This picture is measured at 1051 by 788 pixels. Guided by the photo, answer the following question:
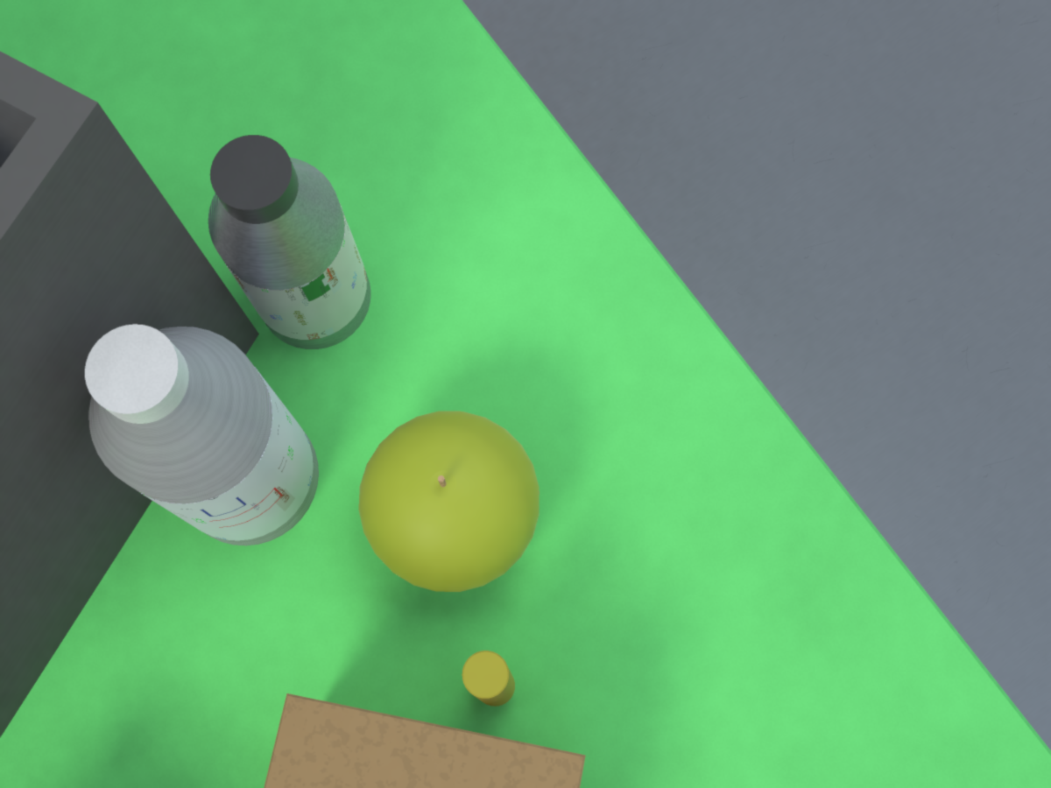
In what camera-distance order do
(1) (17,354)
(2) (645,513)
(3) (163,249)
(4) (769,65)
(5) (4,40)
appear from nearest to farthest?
(1) (17,354) < (3) (163,249) < (2) (645,513) < (5) (4,40) < (4) (769,65)

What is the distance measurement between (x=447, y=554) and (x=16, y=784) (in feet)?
0.700

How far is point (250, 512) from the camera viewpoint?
511 mm

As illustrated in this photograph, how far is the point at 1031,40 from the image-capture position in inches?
59.86

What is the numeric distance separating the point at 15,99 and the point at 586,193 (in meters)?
0.290

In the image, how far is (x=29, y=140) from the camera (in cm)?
37.8

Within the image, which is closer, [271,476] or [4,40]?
[271,476]

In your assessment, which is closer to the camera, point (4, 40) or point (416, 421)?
point (416, 421)

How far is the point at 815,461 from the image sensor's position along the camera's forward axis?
0.572 meters

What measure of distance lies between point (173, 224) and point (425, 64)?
0.684 feet

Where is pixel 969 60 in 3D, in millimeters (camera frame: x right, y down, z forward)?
(523, -392, 1515)

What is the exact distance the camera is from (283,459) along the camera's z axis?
1.652 ft

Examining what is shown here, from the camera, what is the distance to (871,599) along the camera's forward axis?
0.556m

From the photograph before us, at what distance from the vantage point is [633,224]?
60.4cm

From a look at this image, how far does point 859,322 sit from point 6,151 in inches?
44.39

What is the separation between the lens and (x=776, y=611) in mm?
555

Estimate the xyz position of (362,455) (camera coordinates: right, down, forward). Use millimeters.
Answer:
(-73, 28, 577)
